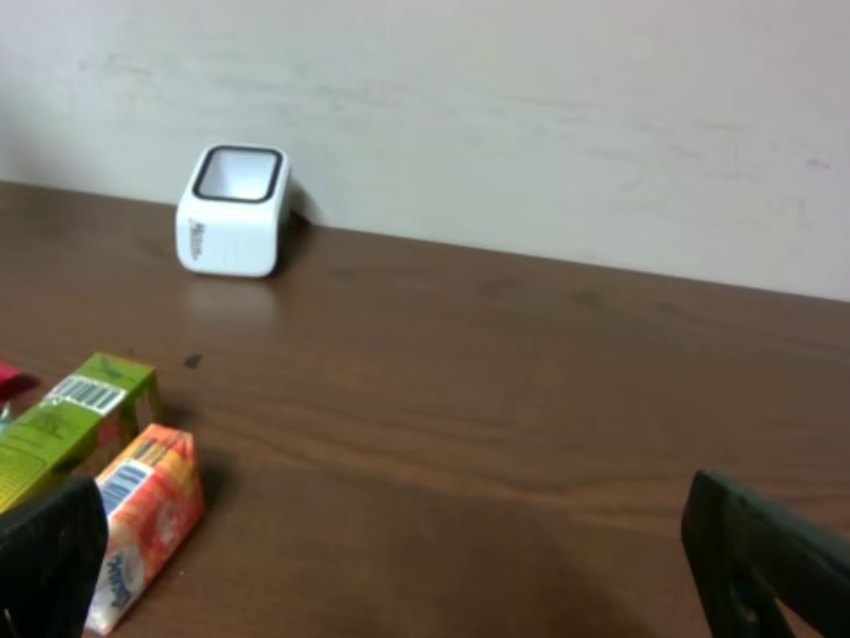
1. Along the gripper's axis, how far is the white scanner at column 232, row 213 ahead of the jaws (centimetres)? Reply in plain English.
The forward offset of the white scanner at column 232, row 213 from the gripper's fingertips along the tool axis is 40.5 cm.
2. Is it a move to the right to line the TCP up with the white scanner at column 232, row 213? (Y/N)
N
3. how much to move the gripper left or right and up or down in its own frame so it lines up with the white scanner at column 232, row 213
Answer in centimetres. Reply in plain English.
The sideways and vertical offset from the gripper's axis to the white scanner at column 232, row 213 is 13.2 cm to the left and 5.1 cm down.
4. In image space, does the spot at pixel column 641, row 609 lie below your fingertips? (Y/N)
Y.
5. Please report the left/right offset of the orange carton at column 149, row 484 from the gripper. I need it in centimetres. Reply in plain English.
Lining my fingers up with the orange carton at column 149, row 484 takes a sideways move of 10.0 cm to the left.
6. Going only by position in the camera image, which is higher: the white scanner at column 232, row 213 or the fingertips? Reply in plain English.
In the camera image, the white scanner at column 232, row 213 appears higher than the fingertips.
